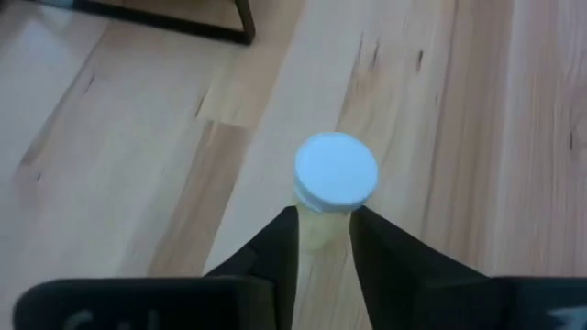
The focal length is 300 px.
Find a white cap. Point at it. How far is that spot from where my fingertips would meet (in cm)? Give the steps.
Where the fingertips would meet: pixel (323, 220), depth ≈ 11.0 cm
White cap: pixel (335, 159), depth ≈ 9.6 cm
Ahead = object depth − fingertip depth = 9.6 − 11.0 = -1.4 cm
Right of the fingertips ≈ 0.2 cm
Down from the fingertips ≈ -2.2 cm
Total distance = √(ahead² + right² + down²) = √((-1.4)² + 0.2² + (-2.2)²) = 2.6 cm
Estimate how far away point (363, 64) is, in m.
0.18
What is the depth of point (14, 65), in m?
0.20
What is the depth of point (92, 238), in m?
0.16
